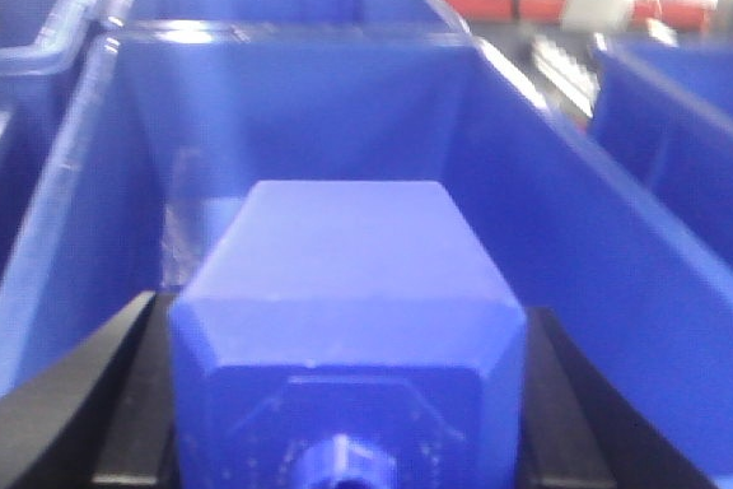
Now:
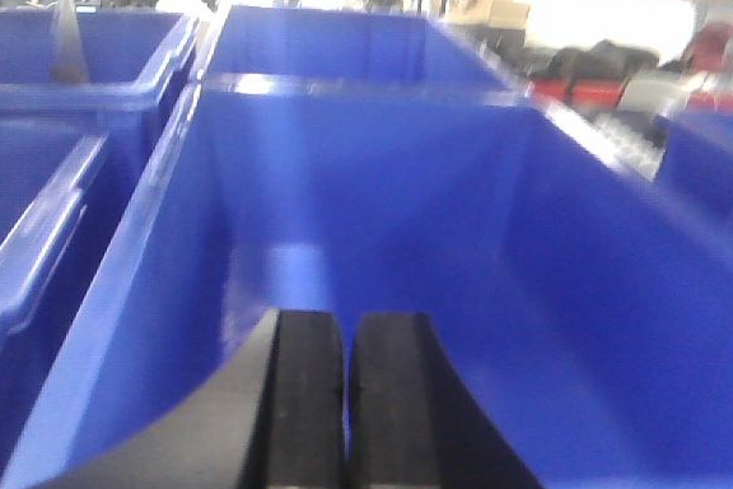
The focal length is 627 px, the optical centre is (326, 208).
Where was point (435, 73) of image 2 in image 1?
[375, 1]
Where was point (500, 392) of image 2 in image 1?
hidden
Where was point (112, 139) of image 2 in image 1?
[18, 108]
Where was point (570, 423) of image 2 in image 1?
hidden
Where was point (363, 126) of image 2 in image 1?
[295, 73]
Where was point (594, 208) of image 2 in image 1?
[527, 156]
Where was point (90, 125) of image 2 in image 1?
out of view
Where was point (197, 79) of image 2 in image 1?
[113, 29]
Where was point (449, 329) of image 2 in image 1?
hidden
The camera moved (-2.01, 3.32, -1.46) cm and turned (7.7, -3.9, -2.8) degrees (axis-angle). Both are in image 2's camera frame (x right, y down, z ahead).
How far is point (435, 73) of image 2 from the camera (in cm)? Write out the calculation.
Same point in image 1: (375, 1)
Lens distortion: small
Corrected for the turn = (375, 1) rotated by (-7.7, 3.9, 2.8) degrees = (424, 93)
Shift in y = 93 - 73 = 20 px
Pixels from centre = 93 - 208 = -115 px
Depth = (focal length * move down - pixels from centre * move ahead) / shift = (627 * 3.32 - (-115) * (-1.46)) / 20 = (2081.64 - 167.9) / 20 = 1913.74 / 20 = 95.7 cm
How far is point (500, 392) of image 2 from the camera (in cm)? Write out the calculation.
Same point in image 1: hidden, so can't triangulate
Depth by eye ~ 48.4 cm
